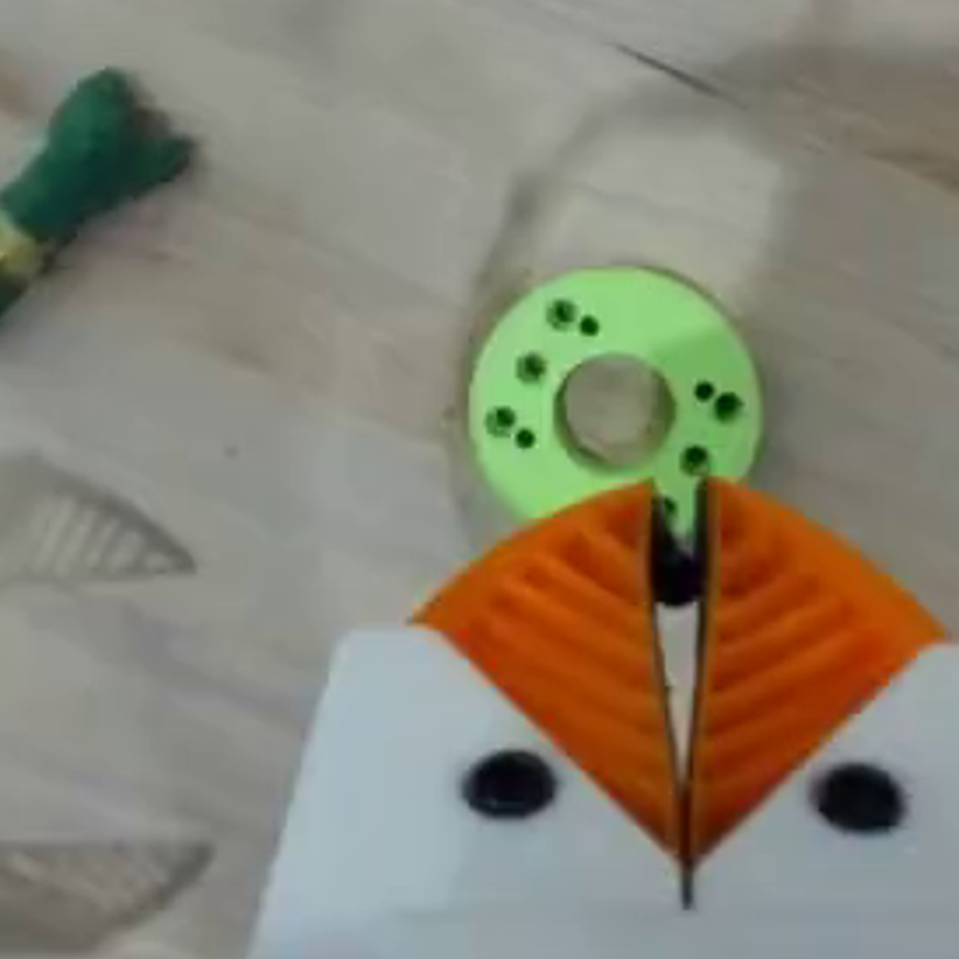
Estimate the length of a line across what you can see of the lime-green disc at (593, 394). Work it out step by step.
Physical size ~ 8.7 cm
Edges: (475, 384), (761, 410)
Size in pixels = sqrt((761 - 475)**2 + (410 - 384)**2) = 287 px
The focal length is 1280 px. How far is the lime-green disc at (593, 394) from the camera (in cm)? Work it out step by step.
Depth = focal length * physical size / size in pixels = 1280 * 8.7 / 287 = 38.8 cm
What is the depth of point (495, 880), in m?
0.127
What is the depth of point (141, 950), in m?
0.455
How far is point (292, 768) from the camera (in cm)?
43.8
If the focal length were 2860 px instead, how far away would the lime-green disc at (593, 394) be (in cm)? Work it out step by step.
Depth = focal length * physical size / size in pixels = 2860 * 8.7 / 287 = 86.7 cm
